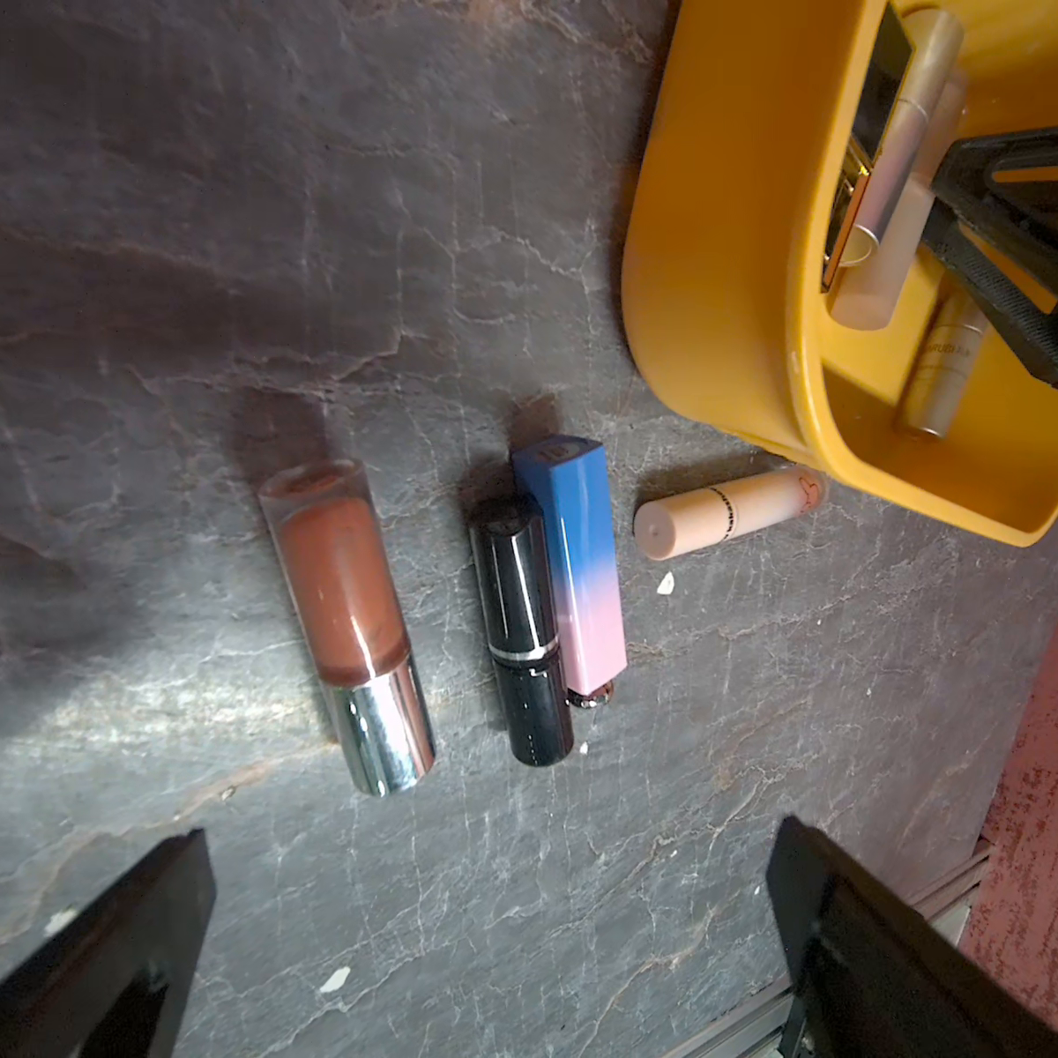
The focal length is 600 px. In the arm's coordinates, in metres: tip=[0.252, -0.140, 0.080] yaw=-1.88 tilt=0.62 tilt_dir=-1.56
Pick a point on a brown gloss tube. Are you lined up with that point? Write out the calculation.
Brown gloss tube: pixel (348, 614)
Spot straight below the gripper: (367, 709)
Gap right in the image: about -0.003 m
Gap up in the image: about 0.022 m
Image right, in the arm's axes = (cos(yaw), sin(yaw)) = (cos(-1.88), sin(-1.88)) = (-0.304, -0.953)
Image up, in the arm's axes = (-sin(yaw), cos(yaw)) = (0.953, -0.304)
Move = gap right * image right + gap up * image up = -0.003 * (-0.304, -0.953) + 0.022 * (0.953, -0.304) = (0.022, -0.004) m
Goal = tip + move = (0.252, -0.140) + (0.022, -0.004) = (0.274, -0.144) m
Distance to move = sqrt(0.022^2 + (-0.004)^2) = 0.022 m
Lined up (within 0.02 m)? 0.022 >= 0.02, so no
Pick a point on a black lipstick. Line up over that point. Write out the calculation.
Black lipstick: pixel (522, 631)
Spot straight below the gripper: (367, 709)
Gap right in the image: about 0.046 m
Gap up in the image: about 0.004 m
Image right, in the arm's axes = (cos(yaw), sin(yaw)) = (cos(-1.88), sin(-1.88)) = (-0.304, -0.953)
Image up, in the arm's axes = (-sin(yaw), cos(yaw)) = (0.953, -0.304)
Move = gap right * image right + gap up * image up = 0.046 * (-0.304, -0.953) + 0.004 * (0.953, -0.304) = (-0.010, -0.045) m
Goal = tip + move = (0.252, -0.140) + (-0.010, -0.045) = (0.242, -0.185) m
Distance to move = sqrt((-0.010)^2 + (-0.045)^2) = 0.046 m
Already lined up (within 0.02 m)? 0.046 >= 0.02, so no
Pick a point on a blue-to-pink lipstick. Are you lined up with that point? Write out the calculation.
Blue-to-pink lipstick: pixel (570, 558)
Spot straight below the gripper: (367, 709)
Gap right in the image: about 0.060 m
Gap up in the image: about 0.021 m
Image right, in the arm's axes = (cos(yaw), sin(yaw)) = (cos(-1.88), sin(-1.88)) = (-0.304, -0.953)
Image up, in the arm's axes = (-sin(yaw), cos(yaw)) = (0.953, -0.304)
Move = gap right * image right + gap up * image up = 0.060 * (-0.304, -0.953) + 0.021 * (0.953, -0.304) = (0.002, -0.064) m
Goal = tip + move = (0.252, -0.140) + (0.002, -0.064) = (0.254, -0.204) m
Distance to move = sqrt(0.002^2 + (-0.064)^2) = 0.064 m
Lined up (within 0.02 m)? 0.064 >= 0.02, so no
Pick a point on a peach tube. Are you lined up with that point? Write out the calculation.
Peach tube: pixel (723, 508)
Spot straight below the gripper: (367, 709)
Gap right in the image: about 0.130 m
Gap up in the image: about 0.024 m
Image right, in the arm's axes = (cos(yaw), sin(yaw)) = (cos(-1.88), sin(-1.88)) = (-0.304, -0.953)
Image up, in the arm's axes = (-sin(yaw), cos(yaw)) = (0.953, -0.304)
Move = gap right * image right + gap up * image up = 0.130 * (-0.304, -0.953) + 0.024 * (0.953, -0.304) = (-0.017, -0.131) m
Goal = tip + move = (0.252, -0.140) + (-0.017, -0.131) = (0.235, -0.271) m
Distance to move = sqrt((-0.017)^2 + (-0.131)^2) = 0.132 m
Lined up (within 0.02 m)? 0.132 >= 0.02, so no
